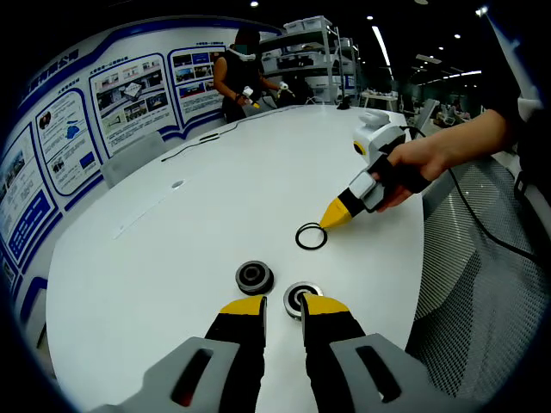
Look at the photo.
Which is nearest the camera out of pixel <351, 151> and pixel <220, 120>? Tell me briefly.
Closer: pixel <351, 151>
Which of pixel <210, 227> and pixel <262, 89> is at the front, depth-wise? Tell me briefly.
Pixel <210, 227>, by the look of it.
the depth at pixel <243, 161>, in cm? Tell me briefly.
Depth: 53 cm.
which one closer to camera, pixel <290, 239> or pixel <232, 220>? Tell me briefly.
The closer one is pixel <290, 239>.
